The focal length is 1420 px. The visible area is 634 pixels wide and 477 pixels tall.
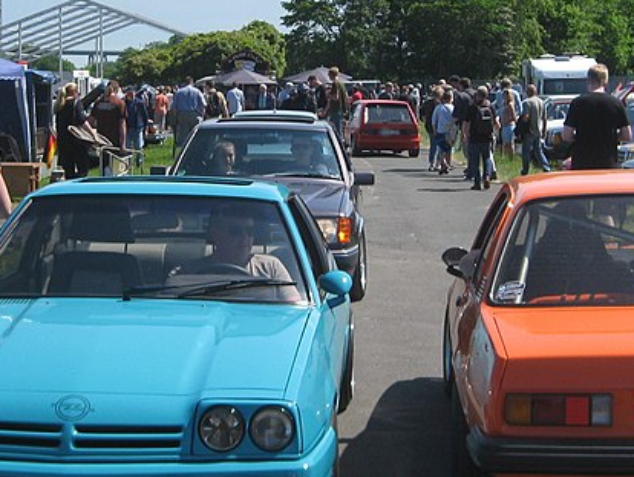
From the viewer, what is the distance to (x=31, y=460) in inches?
192

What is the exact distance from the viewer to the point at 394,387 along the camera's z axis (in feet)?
28.3

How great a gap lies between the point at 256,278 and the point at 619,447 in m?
1.89

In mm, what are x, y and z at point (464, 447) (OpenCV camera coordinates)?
(584, 820, 5641)

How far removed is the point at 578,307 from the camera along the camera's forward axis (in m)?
5.75

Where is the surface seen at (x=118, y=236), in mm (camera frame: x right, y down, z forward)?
(-894, -9, 6449)

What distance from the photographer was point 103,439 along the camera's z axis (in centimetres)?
489

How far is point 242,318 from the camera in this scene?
232 inches

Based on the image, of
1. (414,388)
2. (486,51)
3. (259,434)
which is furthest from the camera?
(486,51)

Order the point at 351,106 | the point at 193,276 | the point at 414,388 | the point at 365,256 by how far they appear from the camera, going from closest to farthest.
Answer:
1. the point at 193,276
2. the point at 414,388
3. the point at 365,256
4. the point at 351,106

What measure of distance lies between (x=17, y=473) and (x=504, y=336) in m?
1.87

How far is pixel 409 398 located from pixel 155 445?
143 inches

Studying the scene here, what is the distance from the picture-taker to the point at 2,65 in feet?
68.2

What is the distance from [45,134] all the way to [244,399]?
79.3ft

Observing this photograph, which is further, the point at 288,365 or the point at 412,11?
the point at 412,11

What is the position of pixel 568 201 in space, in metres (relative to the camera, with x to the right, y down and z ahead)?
(1.11, -0.16, 6.20)

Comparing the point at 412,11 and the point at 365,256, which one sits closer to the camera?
the point at 365,256

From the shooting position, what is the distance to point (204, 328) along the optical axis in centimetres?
565

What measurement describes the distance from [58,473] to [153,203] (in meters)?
1.99

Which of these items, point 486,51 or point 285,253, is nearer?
point 285,253

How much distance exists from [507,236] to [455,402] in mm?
773

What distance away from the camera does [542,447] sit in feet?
16.7

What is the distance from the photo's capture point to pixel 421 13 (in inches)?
2673
